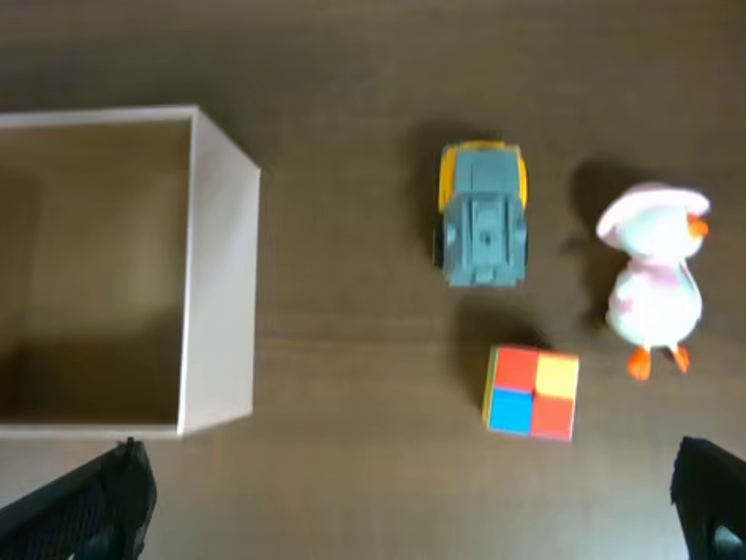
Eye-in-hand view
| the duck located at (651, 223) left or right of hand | right |
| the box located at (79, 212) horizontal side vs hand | left |
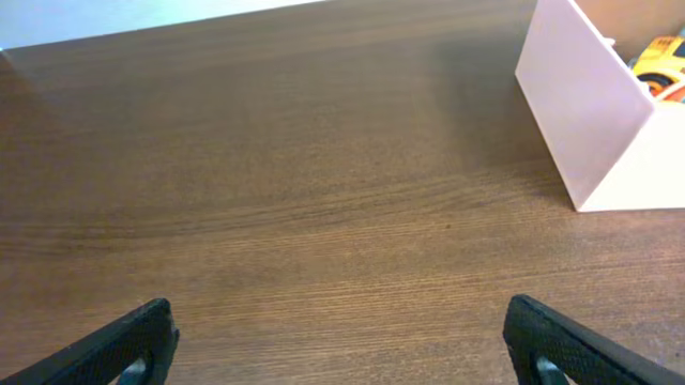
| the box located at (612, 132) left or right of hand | right |
